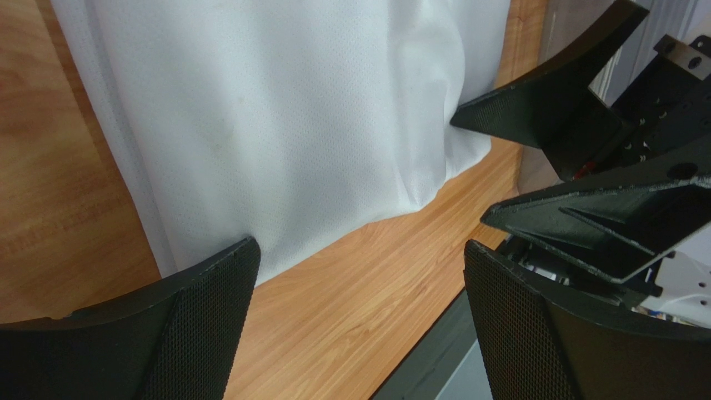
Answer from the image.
How far back from the lens is the spot at pixel [544, 81]?
A: 0.227 metres B: 1.315 metres C: 0.732 metres D: 0.407 metres

A

Could you tell me how far apart the spot at pixel [664, 215] and the spot at pixel [544, 81] really are?
A: 0.166 metres B: 0.106 metres C: 0.413 metres D: 0.262 metres

B

What is the direct line distance between the spot at pixel [274, 19] and the spot at pixel [400, 216]?
A: 0.147 metres B: 0.295 metres

A

How far is the spot at pixel [73, 41] located from the spot at pixel [452, 230]?
A: 2.525 metres B: 0.582 metres C: 0.279 metres D: 1.212 metres

C

Range to the spot at pixel [664, 215]?
A: 0.166 metres B: 0.072 metres C: 0.109 metres D: 0.048 metres

A

Find the distance between the spot at pixel [452, 230] and the camera.
A: 0.315 metres B: 0.534 metres

A

the spot at pixel [274, 19] vs the spot at pixel [400, 216], which is further away
A: the spot at pixel [274, 19] B: the spot at pixel [400, 216]

B

Let me know the depth of the spot at pixel [73, 41].
A: 0.054 metres B: 0.154 metres C: 0.091 metres

C

